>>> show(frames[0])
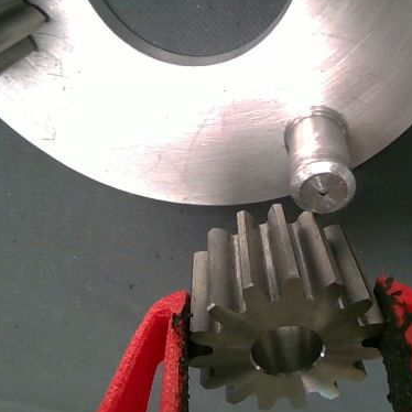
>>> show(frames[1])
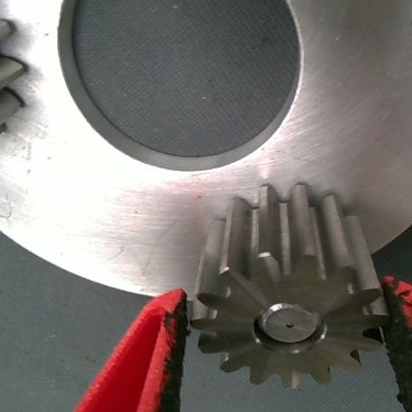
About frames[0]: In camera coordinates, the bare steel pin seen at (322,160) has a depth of 0.09 m.
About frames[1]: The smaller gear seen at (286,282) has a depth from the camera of 0.08 m.
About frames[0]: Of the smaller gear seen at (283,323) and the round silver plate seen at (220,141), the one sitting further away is the round silver plate.
